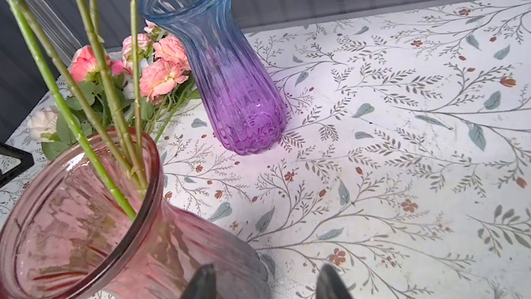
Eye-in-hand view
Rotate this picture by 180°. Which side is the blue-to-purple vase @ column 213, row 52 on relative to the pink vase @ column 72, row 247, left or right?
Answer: left
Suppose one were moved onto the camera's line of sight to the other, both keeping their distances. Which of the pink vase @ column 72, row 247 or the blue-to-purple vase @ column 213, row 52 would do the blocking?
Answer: the pink vase
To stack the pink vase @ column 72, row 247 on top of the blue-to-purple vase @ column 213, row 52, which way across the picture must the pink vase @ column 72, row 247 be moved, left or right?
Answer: right
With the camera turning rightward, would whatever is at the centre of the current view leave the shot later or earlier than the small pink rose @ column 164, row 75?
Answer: later
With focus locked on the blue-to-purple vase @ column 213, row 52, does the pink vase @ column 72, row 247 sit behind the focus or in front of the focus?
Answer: in front of the focus
